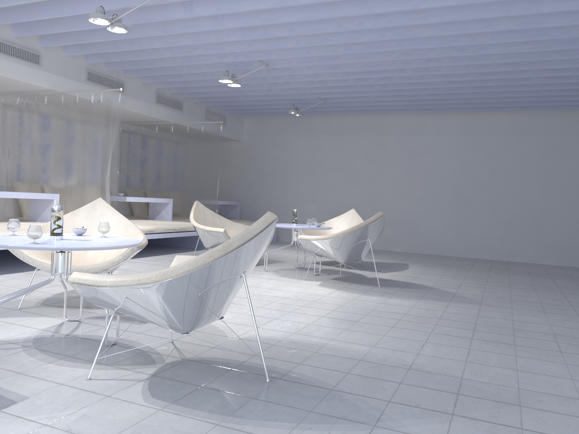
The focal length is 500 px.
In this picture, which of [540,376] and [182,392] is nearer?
[182,392]

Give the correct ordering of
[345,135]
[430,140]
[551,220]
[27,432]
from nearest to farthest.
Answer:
[27,432], [551,220], [430,140], [345,135]

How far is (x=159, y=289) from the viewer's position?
1.96m

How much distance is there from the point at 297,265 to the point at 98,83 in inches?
141

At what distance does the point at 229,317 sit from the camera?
3403 mm

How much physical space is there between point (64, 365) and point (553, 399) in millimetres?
2195

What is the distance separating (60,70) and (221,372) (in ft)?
17.0

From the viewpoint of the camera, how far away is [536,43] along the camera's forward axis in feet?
16.6

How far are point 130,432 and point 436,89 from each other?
6.55m

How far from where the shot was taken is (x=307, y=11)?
4.52 metres

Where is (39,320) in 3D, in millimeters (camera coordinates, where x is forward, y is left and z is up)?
(3057, 1522, -633)

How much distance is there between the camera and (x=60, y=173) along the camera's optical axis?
237 inches

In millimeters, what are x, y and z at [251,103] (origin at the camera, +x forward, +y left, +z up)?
(8679, 651, 1962)

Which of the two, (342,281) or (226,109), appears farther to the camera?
(226,109)

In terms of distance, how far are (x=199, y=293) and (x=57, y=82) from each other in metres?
5.10

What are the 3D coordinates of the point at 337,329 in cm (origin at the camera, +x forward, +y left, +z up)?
(322, -31, -72)

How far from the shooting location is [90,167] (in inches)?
231

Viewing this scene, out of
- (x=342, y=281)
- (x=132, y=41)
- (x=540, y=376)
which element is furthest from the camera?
(x=132, y=41)

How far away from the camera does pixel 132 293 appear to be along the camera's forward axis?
1974 millimetres

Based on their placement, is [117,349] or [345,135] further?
[345,135]

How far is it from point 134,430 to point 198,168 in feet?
20.9

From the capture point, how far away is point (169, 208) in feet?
26.0

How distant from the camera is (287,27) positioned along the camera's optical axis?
4981 millimetres
